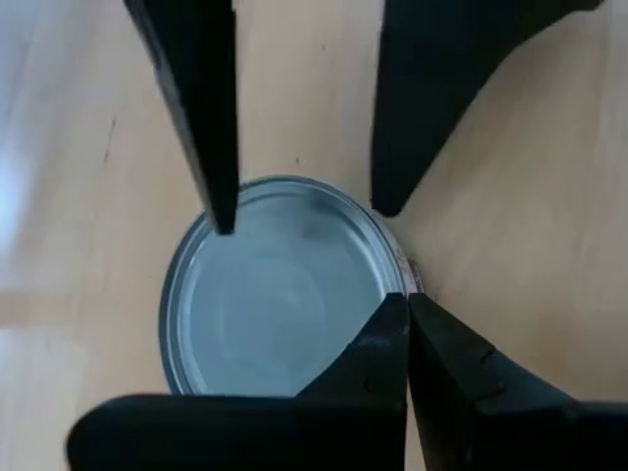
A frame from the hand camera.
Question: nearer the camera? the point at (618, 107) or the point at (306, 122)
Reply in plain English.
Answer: In the depth comparison of the point at (618, 107) and the point at (306, 122), the closer one is the point at (618, 107).

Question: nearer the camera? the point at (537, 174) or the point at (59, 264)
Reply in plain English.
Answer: In the depth comparison of the point at (537, 174) and the point at (59, 264), the closer one is the point at (537, 174).

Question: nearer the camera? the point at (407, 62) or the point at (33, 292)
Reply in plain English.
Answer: In the depth comparison of the point at (407, 62) and the point at (33, 292), the closer one is the point at (407, 62).

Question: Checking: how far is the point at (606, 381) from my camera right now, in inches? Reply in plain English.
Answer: The point at (606, 381) has a depth from the camera of 4.7 in.

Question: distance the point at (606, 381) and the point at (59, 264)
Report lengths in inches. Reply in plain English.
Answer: The straight-line distance between the point at (606, 381) and the point at (59, 264) is 9.1 in.

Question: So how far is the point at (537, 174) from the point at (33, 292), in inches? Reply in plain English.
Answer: Measured in 3D, the distance from the point at (537, 174) to the point at (33, 292) is 9.1 in.

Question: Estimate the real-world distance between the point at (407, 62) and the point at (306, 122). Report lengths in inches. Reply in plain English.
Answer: A straight line from the point at (407, 62) to the point at (306, 122) would be 2.5 in long.

